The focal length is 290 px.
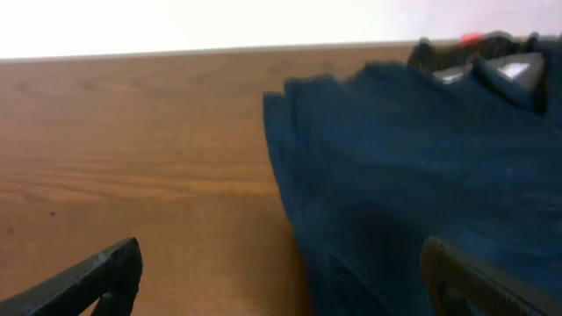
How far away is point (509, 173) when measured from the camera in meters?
0.281

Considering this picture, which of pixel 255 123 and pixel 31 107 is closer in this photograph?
pixel 255 123

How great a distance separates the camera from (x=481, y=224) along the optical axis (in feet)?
0.812

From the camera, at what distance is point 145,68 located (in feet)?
1.687

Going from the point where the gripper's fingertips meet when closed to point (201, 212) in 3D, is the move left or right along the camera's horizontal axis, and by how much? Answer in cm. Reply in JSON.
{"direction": "left", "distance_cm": 8.2}

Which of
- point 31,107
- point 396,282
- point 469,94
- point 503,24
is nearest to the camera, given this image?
point 396,282

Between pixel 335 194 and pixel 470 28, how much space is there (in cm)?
47.5

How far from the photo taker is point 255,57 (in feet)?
1.719

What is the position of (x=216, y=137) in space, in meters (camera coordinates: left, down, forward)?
(0.083, -0.026, 0.383)

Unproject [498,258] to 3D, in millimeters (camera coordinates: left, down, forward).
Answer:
(-176, 81, 225)

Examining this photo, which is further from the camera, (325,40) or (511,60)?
(325,40)

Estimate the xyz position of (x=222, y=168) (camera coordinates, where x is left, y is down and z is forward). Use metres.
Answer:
(0.067, 0.014, 0.345)

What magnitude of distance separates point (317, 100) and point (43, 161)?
371mm

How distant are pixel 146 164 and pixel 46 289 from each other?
31.4 centimetres

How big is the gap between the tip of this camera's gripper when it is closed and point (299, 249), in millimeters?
186

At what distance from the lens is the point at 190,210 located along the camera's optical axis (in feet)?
1.006

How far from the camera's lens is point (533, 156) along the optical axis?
0.936 feet

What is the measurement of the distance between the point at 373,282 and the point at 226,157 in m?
0.216

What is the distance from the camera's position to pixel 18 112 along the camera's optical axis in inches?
17.19

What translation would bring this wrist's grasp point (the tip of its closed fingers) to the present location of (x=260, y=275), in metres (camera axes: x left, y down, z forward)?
(0.016, 0.072, 0.162)

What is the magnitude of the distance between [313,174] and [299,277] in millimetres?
114

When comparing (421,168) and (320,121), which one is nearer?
(421,168)

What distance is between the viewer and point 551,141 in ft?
0.956

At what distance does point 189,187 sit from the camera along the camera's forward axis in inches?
12.88

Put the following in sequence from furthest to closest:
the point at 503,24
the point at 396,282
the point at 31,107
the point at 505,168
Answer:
the point at 503,24 → the point at 31,107 → the point at 505,168 → the point at 396,282

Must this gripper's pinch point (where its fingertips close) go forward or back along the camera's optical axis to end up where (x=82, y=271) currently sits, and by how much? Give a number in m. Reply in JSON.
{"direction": "back", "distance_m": 0.025}

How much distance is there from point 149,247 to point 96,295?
0.742ft
